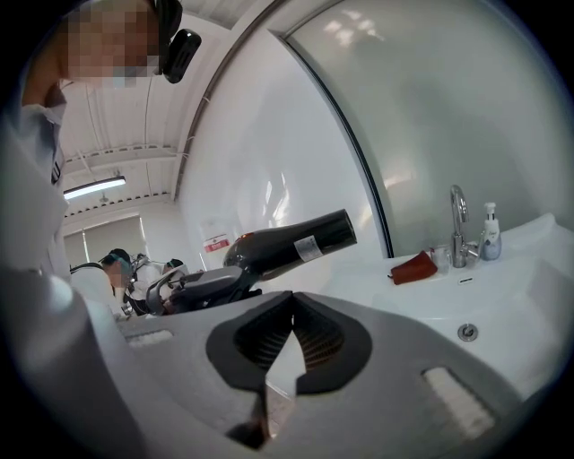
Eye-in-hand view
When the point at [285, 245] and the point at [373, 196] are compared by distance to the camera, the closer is the point at [285, 245].
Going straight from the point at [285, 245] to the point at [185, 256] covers 4.39 meters.
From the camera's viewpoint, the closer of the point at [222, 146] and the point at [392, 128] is the point at [392, 128].
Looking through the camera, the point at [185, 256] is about 3.30 meters away.
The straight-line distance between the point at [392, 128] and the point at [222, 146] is 1.37 meters.
